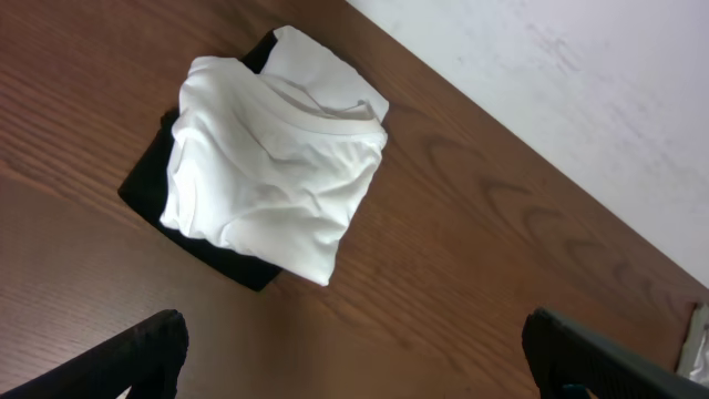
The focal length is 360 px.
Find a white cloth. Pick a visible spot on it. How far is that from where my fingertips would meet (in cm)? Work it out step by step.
Where the fingertips would meet: at (353, 327), depth ≈ 9.5 cm
White cloth: at (274, 161), depth ≈ 32.5 cm
Ahead = object depth − fingertip depth = 32.5 − 9.5 = 23.0 cm
Right of the fingertips ≈ -7.3 cm
Down from the fingertips ≈ -6.9 cm
Total distance = √(ahead² + right² + down²) = √(23.0² + (-7.3)² + (-6.9)²) = 25.1 cm
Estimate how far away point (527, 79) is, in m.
0.45
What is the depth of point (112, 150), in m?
0.34
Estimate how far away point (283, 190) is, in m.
0.33
